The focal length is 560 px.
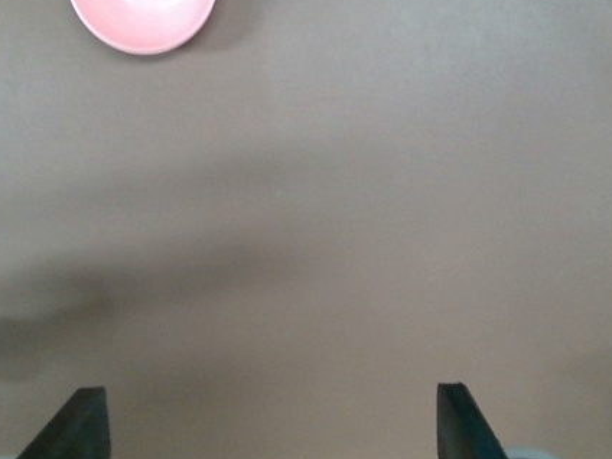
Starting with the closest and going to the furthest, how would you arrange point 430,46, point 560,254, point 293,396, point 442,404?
point 442,404, point 430,46, point 560,254, point 293,396

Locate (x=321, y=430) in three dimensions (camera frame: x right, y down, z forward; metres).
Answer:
(0.017, 0.218, 0.623)

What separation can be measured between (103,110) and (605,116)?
0.487 m

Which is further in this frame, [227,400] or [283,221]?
[227,400]

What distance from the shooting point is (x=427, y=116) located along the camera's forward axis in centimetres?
52.9

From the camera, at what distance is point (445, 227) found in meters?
0.557

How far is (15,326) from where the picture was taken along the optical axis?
0.612m

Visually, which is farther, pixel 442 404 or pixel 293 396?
pixel 293 396

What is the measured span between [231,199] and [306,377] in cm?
20.7

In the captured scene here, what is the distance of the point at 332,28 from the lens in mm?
513

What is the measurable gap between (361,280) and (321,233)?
0.065 metres

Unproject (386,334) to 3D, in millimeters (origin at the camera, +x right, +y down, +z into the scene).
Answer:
(83, 108, 590)

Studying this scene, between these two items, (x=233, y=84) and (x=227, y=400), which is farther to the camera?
(x=227, y=400)

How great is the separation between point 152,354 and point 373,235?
0.882 feet

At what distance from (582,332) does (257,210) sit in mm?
356

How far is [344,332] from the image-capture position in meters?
0.592

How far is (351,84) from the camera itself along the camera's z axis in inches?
20.70

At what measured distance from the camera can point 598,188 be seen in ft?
1.765

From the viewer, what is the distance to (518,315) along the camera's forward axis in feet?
1.890

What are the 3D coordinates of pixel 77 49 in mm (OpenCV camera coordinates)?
(-222, -175, 531)

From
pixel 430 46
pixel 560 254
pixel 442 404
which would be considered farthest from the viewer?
pixel 560 254

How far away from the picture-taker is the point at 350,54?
20.41 inches

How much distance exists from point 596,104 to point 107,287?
20.58 inches
